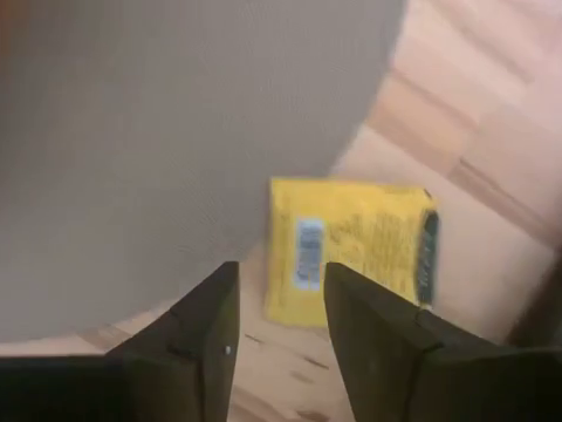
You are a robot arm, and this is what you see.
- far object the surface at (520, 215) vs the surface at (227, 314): surface at (520, 215)
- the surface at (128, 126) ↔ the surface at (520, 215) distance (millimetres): 187
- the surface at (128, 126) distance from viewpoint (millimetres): 161
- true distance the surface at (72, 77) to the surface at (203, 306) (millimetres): 135
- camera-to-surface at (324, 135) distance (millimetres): 175
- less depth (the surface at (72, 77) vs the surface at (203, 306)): surface at (203, 306)
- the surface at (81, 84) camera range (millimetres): 158
